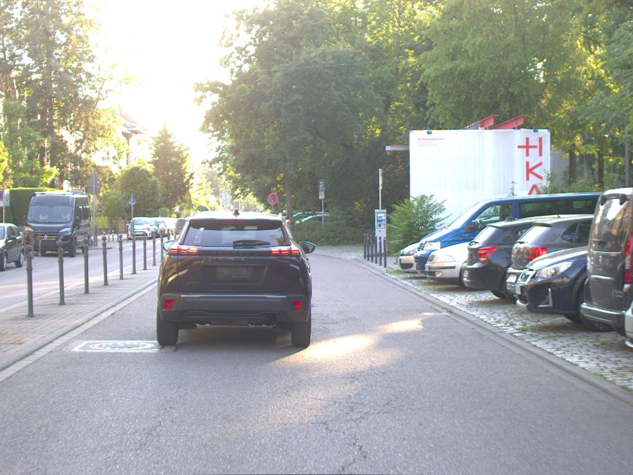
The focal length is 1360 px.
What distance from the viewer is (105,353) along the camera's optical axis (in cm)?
1477

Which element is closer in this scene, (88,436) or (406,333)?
(88,436)

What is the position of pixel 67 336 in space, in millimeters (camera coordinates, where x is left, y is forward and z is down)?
(3036, 16470, 1198)

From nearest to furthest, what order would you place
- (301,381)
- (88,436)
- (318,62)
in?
(88,436) → (301,381) → (318,62)

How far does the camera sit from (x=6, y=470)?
8211 millimetres

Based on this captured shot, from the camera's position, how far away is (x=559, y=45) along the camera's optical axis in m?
50.5

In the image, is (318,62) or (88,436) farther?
(318,62)

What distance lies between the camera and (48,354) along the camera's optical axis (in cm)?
1463

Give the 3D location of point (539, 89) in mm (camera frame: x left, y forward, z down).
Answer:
(-7989, 48739, -5283)

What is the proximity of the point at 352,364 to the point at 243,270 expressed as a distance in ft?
5.10

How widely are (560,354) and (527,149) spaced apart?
2468 centimetres

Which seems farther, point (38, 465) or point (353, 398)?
point (353, 398)

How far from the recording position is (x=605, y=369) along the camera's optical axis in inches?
525

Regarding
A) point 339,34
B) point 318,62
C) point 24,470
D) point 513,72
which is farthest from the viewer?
point 339,34

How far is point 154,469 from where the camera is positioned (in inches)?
324

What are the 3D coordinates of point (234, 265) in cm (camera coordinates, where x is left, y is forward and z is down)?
(87, 1450, 29)

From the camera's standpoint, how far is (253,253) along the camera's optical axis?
47.7 feet

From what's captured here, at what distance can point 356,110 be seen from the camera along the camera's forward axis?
6845 cm

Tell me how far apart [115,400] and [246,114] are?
2292 inches

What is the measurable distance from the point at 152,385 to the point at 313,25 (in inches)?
2325

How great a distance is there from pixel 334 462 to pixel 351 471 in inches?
12.2

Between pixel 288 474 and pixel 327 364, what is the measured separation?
19.1ft

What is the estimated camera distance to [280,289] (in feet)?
47.3
